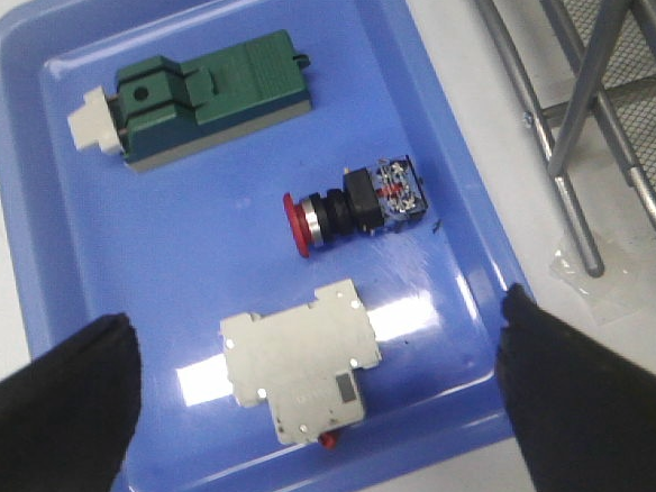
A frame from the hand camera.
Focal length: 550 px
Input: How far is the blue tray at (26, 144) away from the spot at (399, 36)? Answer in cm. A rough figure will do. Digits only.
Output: 24
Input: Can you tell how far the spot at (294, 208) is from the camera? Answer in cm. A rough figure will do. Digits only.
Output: 30
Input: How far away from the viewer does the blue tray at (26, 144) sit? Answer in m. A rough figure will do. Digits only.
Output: 0.34
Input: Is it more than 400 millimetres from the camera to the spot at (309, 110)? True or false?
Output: false
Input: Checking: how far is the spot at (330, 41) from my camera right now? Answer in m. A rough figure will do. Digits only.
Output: 0.35
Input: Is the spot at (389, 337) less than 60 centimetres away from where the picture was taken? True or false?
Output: true
